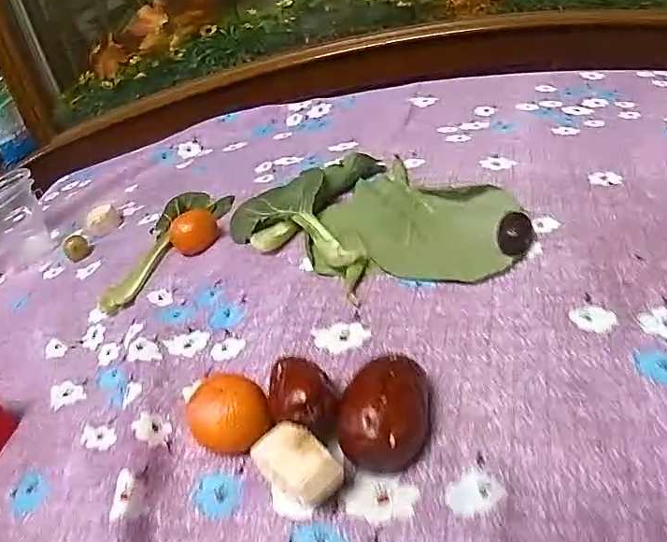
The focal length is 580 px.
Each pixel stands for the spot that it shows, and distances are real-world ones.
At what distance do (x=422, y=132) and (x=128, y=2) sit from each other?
44.89 inches

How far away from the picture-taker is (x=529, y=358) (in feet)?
0.741

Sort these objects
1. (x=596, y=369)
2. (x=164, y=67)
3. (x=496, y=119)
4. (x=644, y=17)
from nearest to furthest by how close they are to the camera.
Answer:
1. (x=596, y=369)
2. (x=496, y=119)
3. (x=644, y=17)
4. (x=164, y=67)

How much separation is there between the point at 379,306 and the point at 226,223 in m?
0.189

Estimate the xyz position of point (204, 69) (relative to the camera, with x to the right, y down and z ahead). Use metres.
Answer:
(-0.310, -0.508, 1.332)

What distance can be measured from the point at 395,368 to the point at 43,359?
0.251 metres

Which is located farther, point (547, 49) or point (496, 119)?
point (547, 49)

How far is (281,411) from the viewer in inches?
7.81

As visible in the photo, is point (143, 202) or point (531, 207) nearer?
point (531, 207)

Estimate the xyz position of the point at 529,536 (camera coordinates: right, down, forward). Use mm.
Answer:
(62, 80, 156)

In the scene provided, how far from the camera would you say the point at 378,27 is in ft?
4.070

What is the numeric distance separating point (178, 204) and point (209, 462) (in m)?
0.288

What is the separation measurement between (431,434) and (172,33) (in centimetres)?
134.9

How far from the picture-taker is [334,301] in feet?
0.967

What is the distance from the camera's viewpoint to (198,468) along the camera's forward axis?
0.719 ft

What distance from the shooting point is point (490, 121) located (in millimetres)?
489

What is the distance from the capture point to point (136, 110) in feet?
4.409

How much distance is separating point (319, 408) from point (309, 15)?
126.8 centimetres

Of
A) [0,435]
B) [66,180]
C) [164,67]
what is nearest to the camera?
[0,435]

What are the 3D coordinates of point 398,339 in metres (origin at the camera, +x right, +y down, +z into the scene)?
(0.029, 0.031, 0.256)

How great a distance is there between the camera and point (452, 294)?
27.7cm

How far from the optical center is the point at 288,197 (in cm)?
41.7

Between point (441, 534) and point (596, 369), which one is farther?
point (596, 369)
